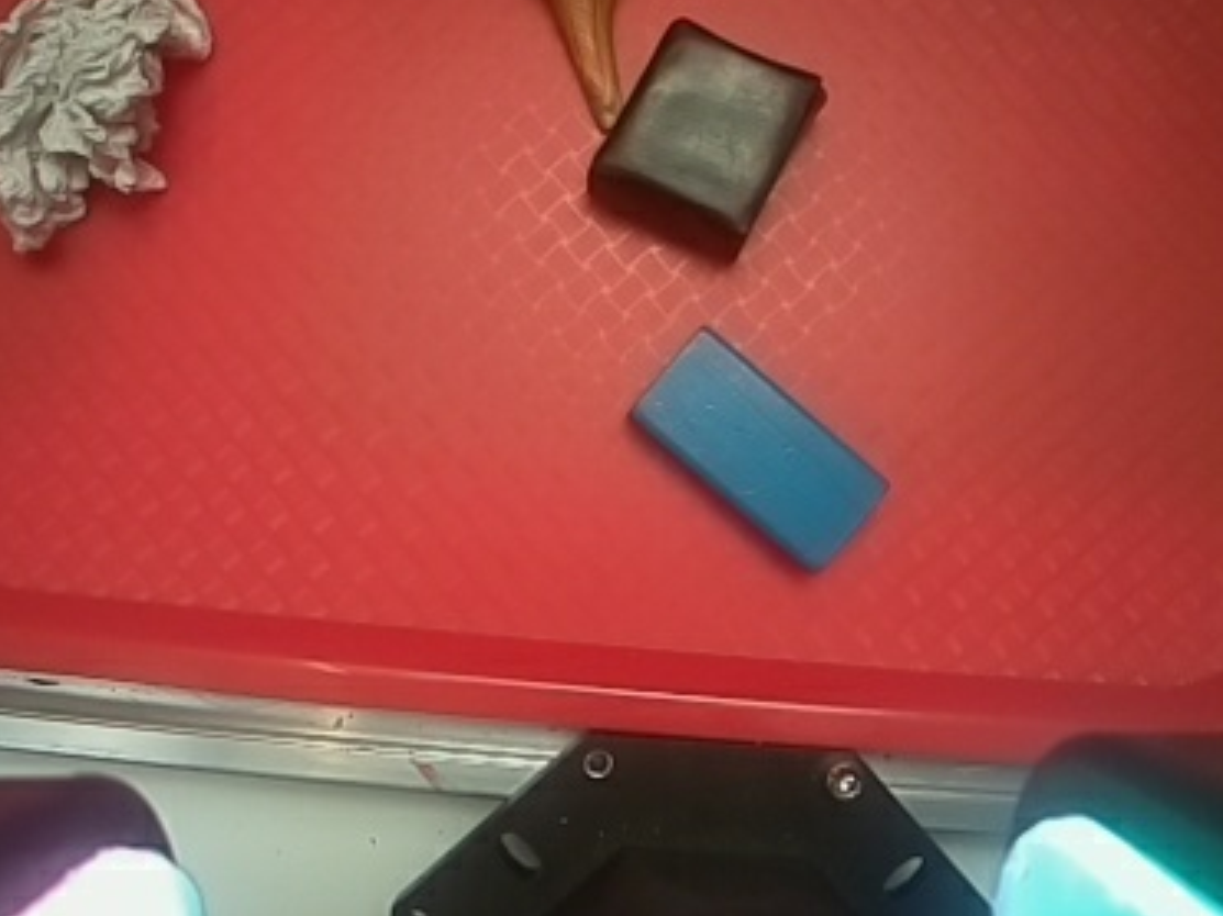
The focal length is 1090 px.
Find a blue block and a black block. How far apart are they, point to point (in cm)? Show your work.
Blue block: at (759, 446), depth ≈ 27.8 cm
Black block: at (710, 133), depth ≈ 27.7 cm
Difference in the image plane ≈ 8.1 cm
Depth difference = 27.8 - 27.7 = 0.1 cm
Distance = sqrt(difference in the image plane^2 + depth difference^2) = sqrt(8.1^2 + 0.1^2) = 8.1 cm
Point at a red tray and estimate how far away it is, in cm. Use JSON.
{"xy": [1148, 588], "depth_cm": 28.5}
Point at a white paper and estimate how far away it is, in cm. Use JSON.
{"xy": [70, 87], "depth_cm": 27.9}
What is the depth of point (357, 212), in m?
0.295
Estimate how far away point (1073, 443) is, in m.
0.288
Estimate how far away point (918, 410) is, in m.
0.289
